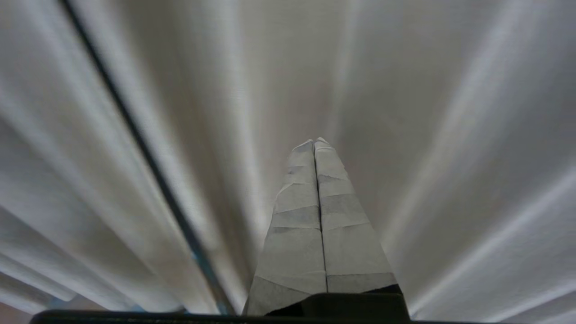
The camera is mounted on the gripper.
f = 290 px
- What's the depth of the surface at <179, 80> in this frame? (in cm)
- 47 centimetres
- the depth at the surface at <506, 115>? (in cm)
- 47 centimetres
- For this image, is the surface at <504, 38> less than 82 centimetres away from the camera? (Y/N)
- Y
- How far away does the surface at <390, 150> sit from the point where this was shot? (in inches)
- 22 inches
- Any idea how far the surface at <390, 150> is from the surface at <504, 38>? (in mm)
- 245 millimetres
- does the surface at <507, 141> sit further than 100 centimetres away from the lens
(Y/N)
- N
